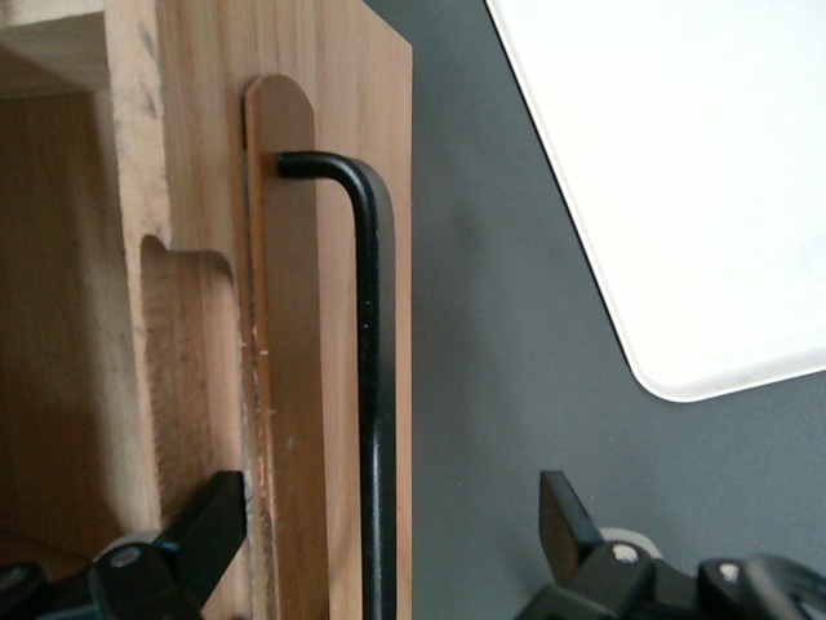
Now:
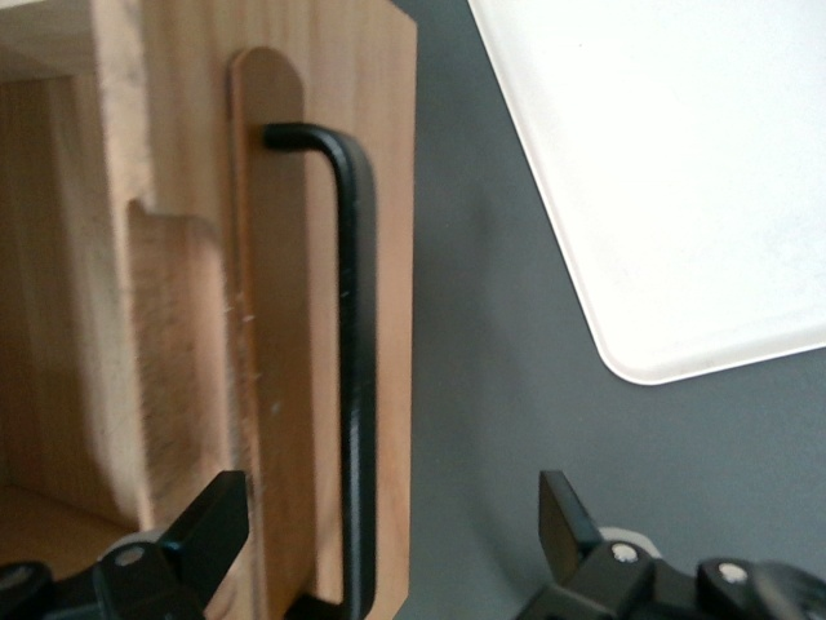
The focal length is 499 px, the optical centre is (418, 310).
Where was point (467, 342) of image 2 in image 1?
[492, 362]
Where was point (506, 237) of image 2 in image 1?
[532, 253]
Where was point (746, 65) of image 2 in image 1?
[781, 80]
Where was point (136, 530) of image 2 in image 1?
hidden
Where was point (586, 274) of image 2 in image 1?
[617, 290]
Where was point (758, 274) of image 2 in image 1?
[794, 289]
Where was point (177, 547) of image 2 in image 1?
on the gripper
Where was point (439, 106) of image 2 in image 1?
[460, 119]
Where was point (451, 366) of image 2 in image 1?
[474, 386]
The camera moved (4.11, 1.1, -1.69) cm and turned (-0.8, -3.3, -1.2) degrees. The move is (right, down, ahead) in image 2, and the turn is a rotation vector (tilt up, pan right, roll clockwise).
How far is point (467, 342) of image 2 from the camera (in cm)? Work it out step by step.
Match in image 1: (492, 362)
Lens distortion: small
Corrected for the turn = (492, 362) rotated by (0.8, 3.3, 1.2) degrees = (520, 357)
Parallax in x = 520 − 467 = 53 px
Pixels from centre = 520 − 418 = 102 px
Depth = (focal length × move right − pixels from centre × move ahead) / parallax = (499 × 4.11 − 102 × (-1.69)) / 53 = (2050.89 − (-172.38)) / 53 = 2223.27 / 53 = 41.9 cm
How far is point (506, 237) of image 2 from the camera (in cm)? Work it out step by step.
Match in image 1: (532, 253)
Lens distortion: small
Corrected for the turn = (532, 253) rotated by (0.8, 3.3, 1.2) degrees = (564, 248)
Parallax in x = 564 − 506 = 58 px
Pixels from centre = 564 − 418 = 146 px
Depth = (focal length × move right − pixels from centre × move ahead) / parallax = (499 × 4.11 − 146 × (-1.69)) / 58 = (2050.89 − (-246.74)) / 58 = 2297.63 / 58 = 39.6 cm
